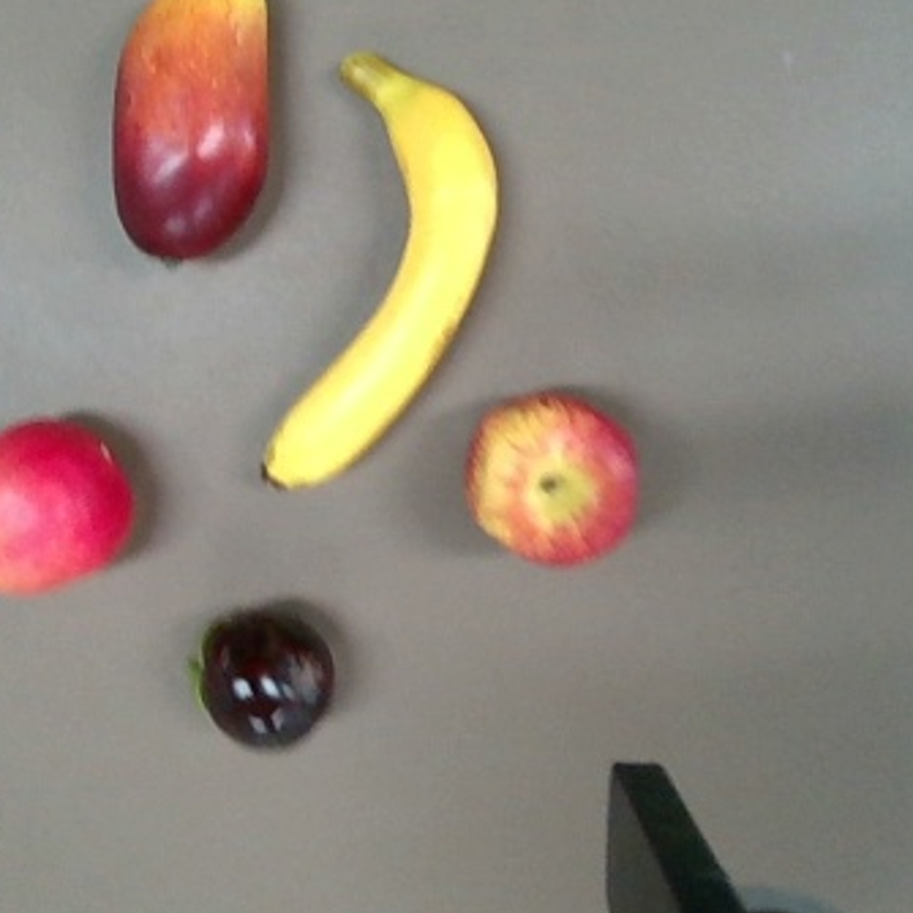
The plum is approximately 58 mm in width.
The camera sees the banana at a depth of 440 mm.
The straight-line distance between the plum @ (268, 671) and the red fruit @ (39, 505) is 119 mm.
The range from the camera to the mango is 420 mm.
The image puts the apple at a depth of 414 mm.
